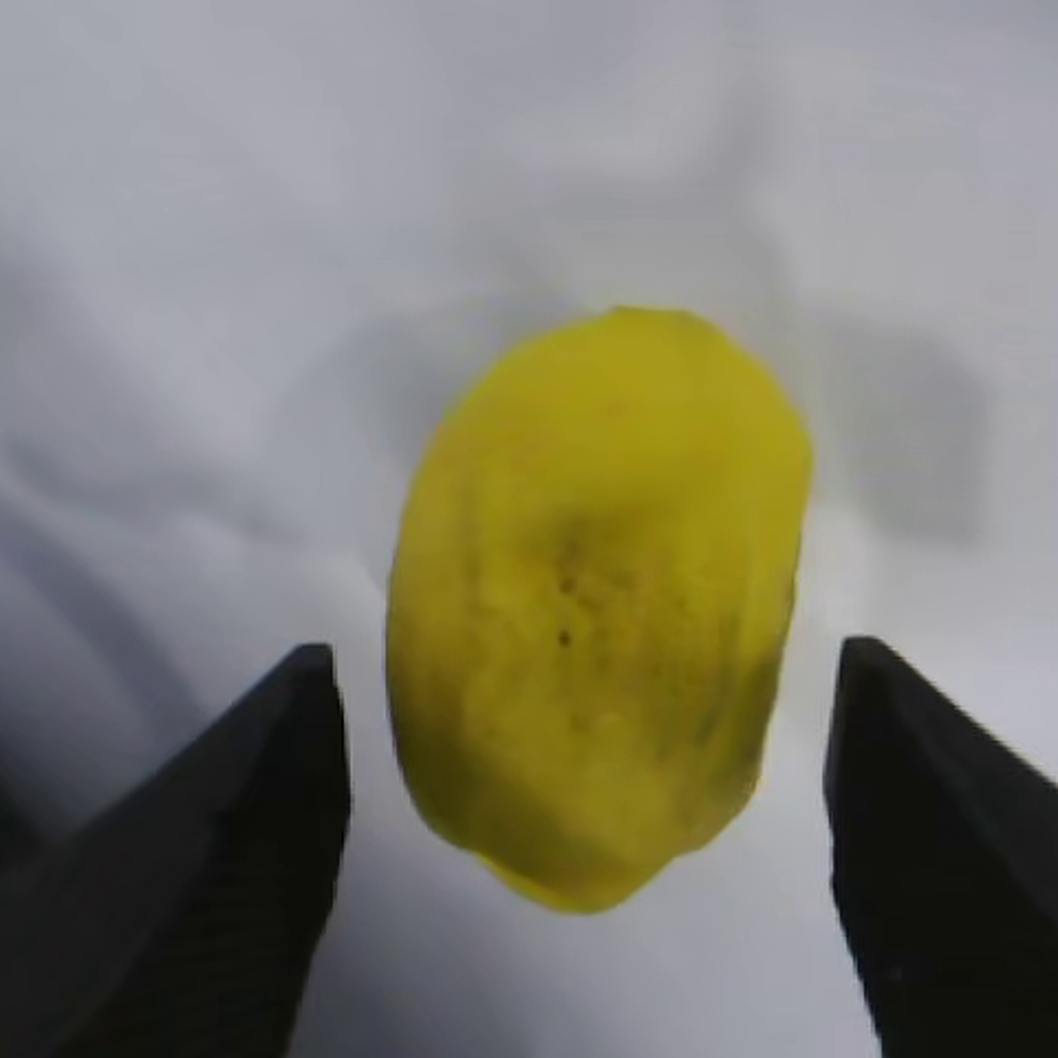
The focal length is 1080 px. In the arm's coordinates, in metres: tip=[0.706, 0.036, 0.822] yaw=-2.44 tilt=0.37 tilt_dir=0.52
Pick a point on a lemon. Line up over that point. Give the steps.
Lemon: pixel (596, 598)
Going straight down, the gripper lands at: (578, 715)
Offset right in the image ≈ 0.006 m
Offset up in the image ≈ 0.021 m
Image right, in the arm's axes = (cos(yaw), sin(yaw)) = (cos(-2.44), sin(-2.44)) = (-0.764, -0.645)
Image up, in the arm's axes = (-sin(yaw), cos(yaw)) = (0.645, -0.764)
Move = offset right × image right + offset up × image up = 0.006 × (-0.764, -0.645) + 0.021 × (0.645, -0.764) = (0.009, -0.020) m
Goal = tip + move = (0.706, 0.036) + (0.009, -0.020) = (0.715, 0.016) m
Length of the move = √(0.009² + (-0.020)²) = 0.022 m
Lined up before the move (within 0.02 m)? 0.022 ≥ 0.02, so no
